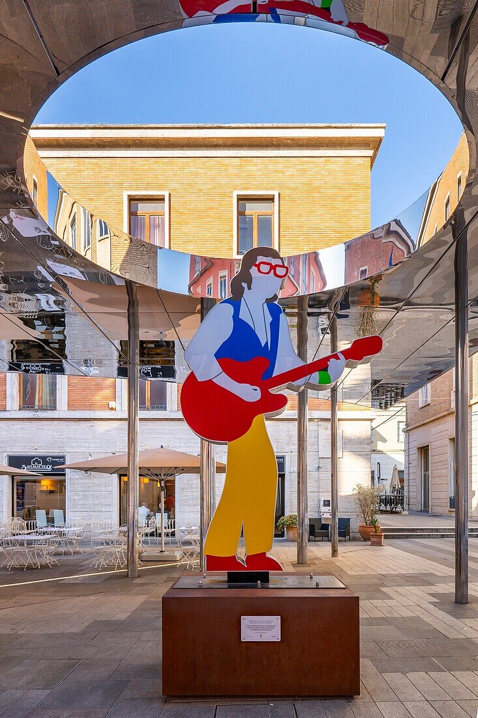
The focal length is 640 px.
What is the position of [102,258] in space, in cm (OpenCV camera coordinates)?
(-223, -165, 1053)

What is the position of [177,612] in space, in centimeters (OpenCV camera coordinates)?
(-57, 235, 598)

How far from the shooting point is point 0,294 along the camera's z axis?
1222 cm

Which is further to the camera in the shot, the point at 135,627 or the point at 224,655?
the point at 135,627

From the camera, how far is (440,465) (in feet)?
112

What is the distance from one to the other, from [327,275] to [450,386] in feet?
74.6

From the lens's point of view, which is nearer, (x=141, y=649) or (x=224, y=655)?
(x=224, y=655)

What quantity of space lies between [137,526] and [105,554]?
443cm

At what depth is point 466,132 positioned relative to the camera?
6902 mm

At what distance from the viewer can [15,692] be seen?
6.15 m

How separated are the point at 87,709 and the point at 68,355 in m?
12.8

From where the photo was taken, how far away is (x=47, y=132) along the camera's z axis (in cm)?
2197

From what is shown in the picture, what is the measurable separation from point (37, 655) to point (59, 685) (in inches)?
48.9

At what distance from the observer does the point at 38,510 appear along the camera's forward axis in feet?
78.0

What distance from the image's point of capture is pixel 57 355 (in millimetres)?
17812

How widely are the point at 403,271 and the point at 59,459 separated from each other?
1698 cm

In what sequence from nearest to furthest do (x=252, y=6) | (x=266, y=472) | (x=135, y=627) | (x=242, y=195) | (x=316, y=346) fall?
1. (x=252, y=6)
2. (x=266, y=472)
3. (x=135, y=627)
4. (x=316, y=346)
5. (x=242, y=195)

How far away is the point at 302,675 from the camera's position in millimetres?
5926

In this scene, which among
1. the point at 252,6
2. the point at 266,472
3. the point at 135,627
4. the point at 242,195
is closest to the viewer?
the point at 252,6

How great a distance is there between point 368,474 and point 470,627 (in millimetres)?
14815

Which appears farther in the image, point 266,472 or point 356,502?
point 356,502

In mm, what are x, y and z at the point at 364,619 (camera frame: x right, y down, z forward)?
(1785, 3686, 9141)

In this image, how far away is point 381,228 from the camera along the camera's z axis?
10609 millimetres
